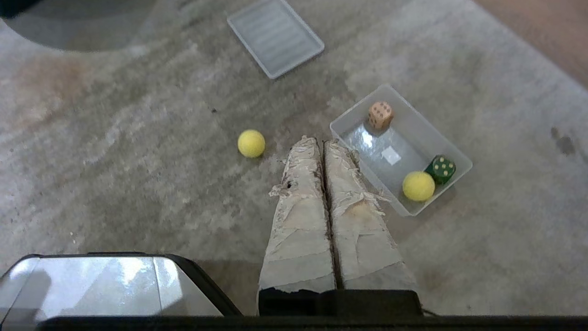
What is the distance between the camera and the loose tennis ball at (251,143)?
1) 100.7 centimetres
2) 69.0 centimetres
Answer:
2) 69.0 centimetres
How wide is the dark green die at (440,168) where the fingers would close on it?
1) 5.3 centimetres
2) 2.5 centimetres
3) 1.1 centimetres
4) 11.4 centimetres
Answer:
1) 5.3 centimetres
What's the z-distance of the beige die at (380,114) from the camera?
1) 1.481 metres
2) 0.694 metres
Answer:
2) 0.694 metres
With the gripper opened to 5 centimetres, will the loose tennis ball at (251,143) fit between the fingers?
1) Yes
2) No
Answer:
2) No
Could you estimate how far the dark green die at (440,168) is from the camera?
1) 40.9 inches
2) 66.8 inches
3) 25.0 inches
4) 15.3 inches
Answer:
3) 25.0 inches
